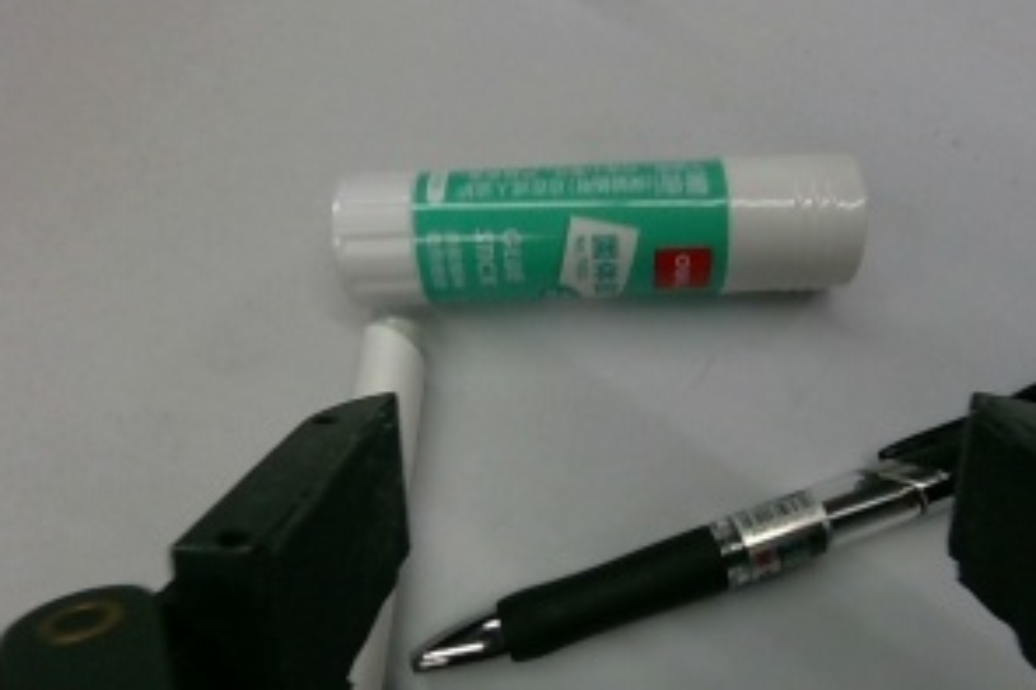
Of the two ends of the x-interval covering the white pen-like stick at 393,366 and the glue stick at 722,225, which, right or left, is set by the white pen-like stick at 393,366?
(a) left
(b) right
a
Treated as a south-up map, would the glue stick at 722,225 lie to the south of the white pen-like stick at 393,366?
(a) yes
(b) no
a
Is it false or true that the glue stick at 722,225 lies on the side of the white pen-like stick at 393,366 opposite the right?
(a) true
(b) false
b
